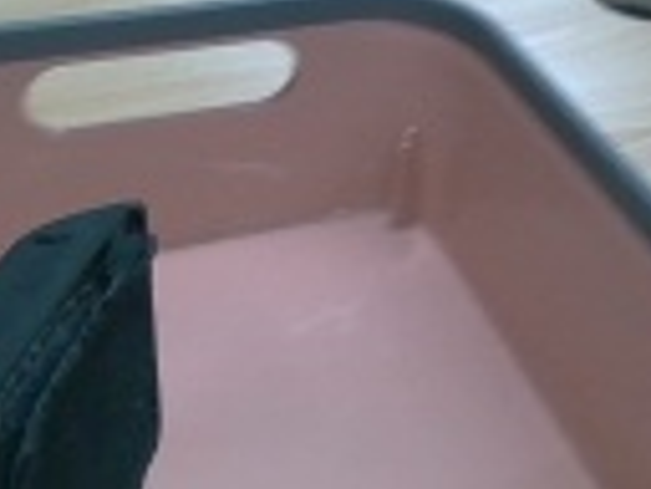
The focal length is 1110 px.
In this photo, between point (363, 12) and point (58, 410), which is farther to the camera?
point (363, 12)

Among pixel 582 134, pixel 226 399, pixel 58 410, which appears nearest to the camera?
pixel 58 410

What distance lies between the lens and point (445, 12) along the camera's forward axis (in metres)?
0.342

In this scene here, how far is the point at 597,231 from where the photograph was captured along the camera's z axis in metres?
0.292

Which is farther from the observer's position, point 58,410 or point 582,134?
point 582,134

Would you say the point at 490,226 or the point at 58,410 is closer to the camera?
the point at 58,410

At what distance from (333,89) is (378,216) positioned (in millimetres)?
55

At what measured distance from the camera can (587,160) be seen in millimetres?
293

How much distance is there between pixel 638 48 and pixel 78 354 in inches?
18.34

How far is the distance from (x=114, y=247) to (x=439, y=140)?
27.9 centimetres

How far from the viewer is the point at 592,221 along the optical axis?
293 millimetres

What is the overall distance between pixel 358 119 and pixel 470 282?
6.6cm

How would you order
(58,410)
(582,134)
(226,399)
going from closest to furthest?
(58,410) < (582,134) < (226,399)

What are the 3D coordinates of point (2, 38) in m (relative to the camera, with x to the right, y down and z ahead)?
(-0.091, -0.059, 0.316)

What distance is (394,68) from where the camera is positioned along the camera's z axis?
0.357 meters

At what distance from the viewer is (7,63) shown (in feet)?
1.049

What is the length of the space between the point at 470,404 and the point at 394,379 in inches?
0.96

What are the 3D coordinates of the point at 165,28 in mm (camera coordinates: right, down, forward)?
(-47, -64, 327)

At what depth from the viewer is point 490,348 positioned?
1.145 ft

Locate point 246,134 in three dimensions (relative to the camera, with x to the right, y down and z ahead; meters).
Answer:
(-0.025, -0.036, 0.360)

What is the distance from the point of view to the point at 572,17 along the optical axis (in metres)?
0.524

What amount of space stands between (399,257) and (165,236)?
0.079 metres

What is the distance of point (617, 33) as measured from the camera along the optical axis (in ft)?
1.690
